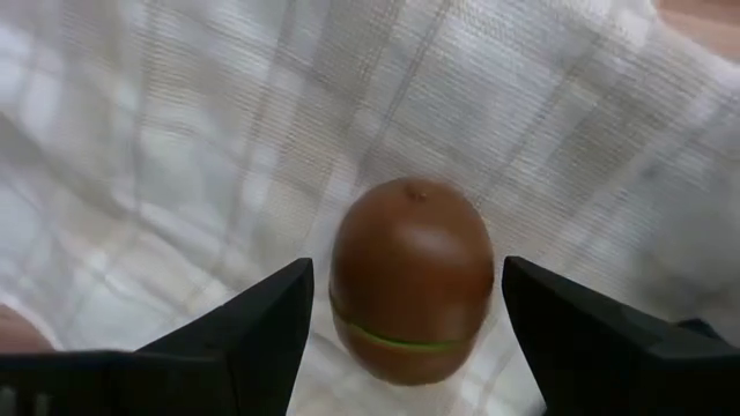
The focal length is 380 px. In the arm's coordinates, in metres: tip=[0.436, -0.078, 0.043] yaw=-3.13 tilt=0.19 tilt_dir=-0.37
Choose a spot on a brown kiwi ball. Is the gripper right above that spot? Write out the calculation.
Brown kiwi ball: pixel (411, 277)
Going straight down, the gripper lands at: (413, 271)
Error right in the picture ≈ 0.001 m
Error up in the picture ≈ 0.004 m
Picture right, in the arm's axes = (cos(yaw), sin(yaw)) = (cos(-3.13), sin(-3.13)) = (-1.000, -0.012)
Picture up, in the arm's axes = (-sin(yaw), cos(yaw)) = (0.012, -1.000)
Move = error right × picture right + error up × picture up = 0.001 × (-1.000, -0.012) + 0.004 × (0.012, -1.000) = (-0.001, -0.004) m
Goal = tip + move = (0.436, -0.078) + (-0.001, -0.004) = (0.435, -0.082) m
Length of the move = √((-0.001)² + (-0.004)²) = 0.004 m
Lined up (within 0.02 m)? 0.004 < 0.02, so yes
